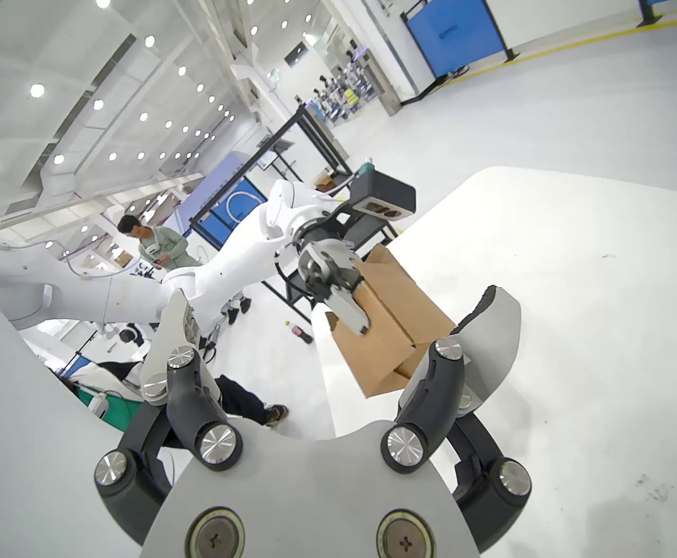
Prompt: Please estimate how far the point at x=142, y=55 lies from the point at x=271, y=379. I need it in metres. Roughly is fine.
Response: 5.0

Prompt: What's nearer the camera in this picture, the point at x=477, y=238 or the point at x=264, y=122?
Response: point at x=477, y=238

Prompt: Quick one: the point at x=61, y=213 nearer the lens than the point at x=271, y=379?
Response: No.

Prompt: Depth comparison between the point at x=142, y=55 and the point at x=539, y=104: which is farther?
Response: point at x=142, y=55

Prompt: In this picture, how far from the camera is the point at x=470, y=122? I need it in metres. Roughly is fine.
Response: 2.4

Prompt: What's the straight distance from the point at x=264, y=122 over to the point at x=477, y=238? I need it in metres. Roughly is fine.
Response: 5.9

